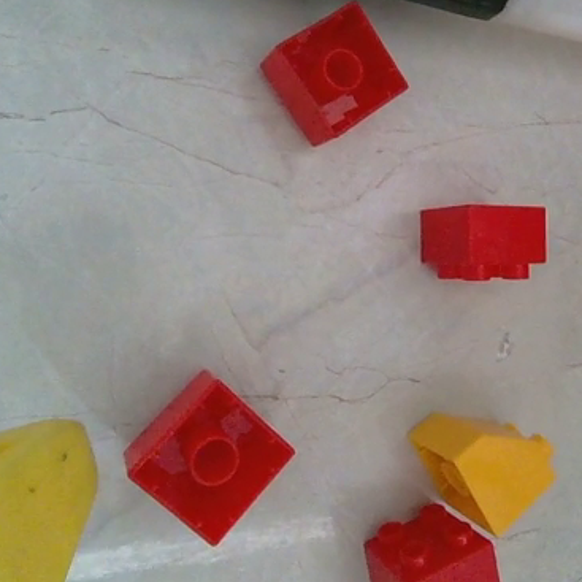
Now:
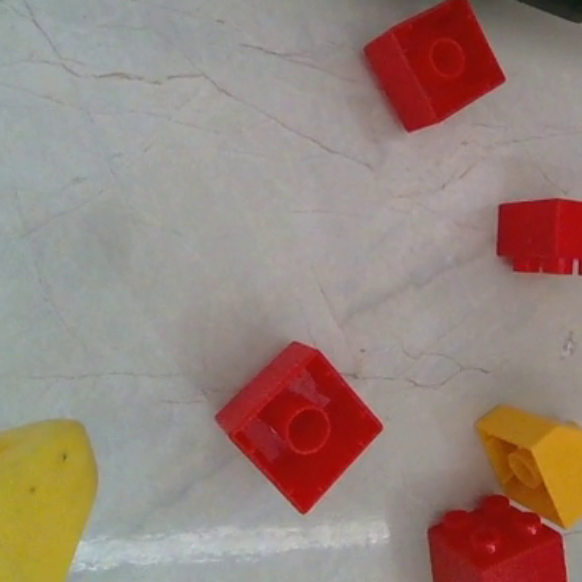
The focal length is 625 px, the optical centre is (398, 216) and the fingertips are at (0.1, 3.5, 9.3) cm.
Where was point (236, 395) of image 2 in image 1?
[145, 430]
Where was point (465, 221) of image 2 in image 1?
[385, 230]
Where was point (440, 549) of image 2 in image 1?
[374, 564]
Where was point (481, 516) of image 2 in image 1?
[415, 527]
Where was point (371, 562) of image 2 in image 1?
[305, 581]
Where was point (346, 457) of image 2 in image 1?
[257, 485]
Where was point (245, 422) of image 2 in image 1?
[143, 461]
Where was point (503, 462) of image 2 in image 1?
[437, 471]
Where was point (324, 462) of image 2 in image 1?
[234, 491]
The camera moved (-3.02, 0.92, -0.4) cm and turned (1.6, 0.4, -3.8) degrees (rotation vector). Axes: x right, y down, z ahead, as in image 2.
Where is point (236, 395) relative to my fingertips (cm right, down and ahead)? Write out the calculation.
Match in image 1: (145, 430)
Lens distortion: small
With the camera's turn undone = (145, 430) rotated by (-1.6, -0.4, 3.8) degrees = (123, 433)
Disparity in x = 123 - 236 = -113 px
Pixels from centre = 123 - 398 = -275 px
Depth = (focal length · move right - pixels from centre · move ahead) / disparity = (625 · (-3.02) - (-275) · (-0.4)) / (-113) = (-1887.5 - 110) / (-113) = -1997.5 / (-113) = 17.7 cm
Right of the camera = (x - centre x) · depth / focal length = (236 - 398) · 17.7 / 625 = -4.6 cm
Down from the camera = (y - centre y) · depth / focal length = (395 - 216) · 17.7 / 625 = 5.1 cm
From the fingertips = (right, down, depth) - fingertips = (-4.6, 5.1, 17.7) - (0.1, 3.5, 9.3) = (-4.7, 1.6, 8.4) cm
Between the fingers? no
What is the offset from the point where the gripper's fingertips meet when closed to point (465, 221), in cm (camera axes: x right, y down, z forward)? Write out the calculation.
Match in image 1: (385, 230)
Lens distortion: small
With the camera's turn undone = (385, 230) rotated by (-1.6, -0.4, 3.8) degrees = (379, 246)
Disparity in x = 379 - 465 = -86 px
Pixels from centre = 379 - 398 = -19 px
Depth = (focal length · move right - pixels from centre · move ahead) / disparity = (625 · (-3.02) - (-19) · (-0.4)) / (-86) = (-1887.5 - 7.6) / (-86) = -1895.1 / (-86) = 22.0 cm
Right of the camera = (x - centre x) · depth / focal length = (465 - 398) · 22.0 / 625 = 2.4 cm
Down from the camera = (y - centre y) · depth / focal length = (221 - 216) · 22.0 / 625 = 0.2 cm
From the fingertips = (right, down, depth) - fingertips = (2.4, 0.2, 22.0) - (0.1, 3.5, 9.3) = (2.3, -3.3, 12.7) cm
Between the fingers? no
